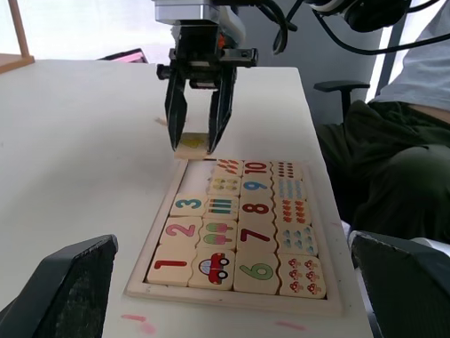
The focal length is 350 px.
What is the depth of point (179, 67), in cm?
31.7
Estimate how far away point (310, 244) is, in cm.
25.0
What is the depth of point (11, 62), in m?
0.733
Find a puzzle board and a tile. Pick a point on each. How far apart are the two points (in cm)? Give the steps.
Puzzle board: at (236, 239), depth ≈ 25.4 cm
Tile: at (213, 264), depth ≈ 23.2 cm
Gap across the image ≈ 2.3 cm
Depth gap = 25.4 − 23.2 = 2.2 cm
Distance = √(gap across the image² + depth gap²) = √(2.3² + 2.2²) = 3.2 cm
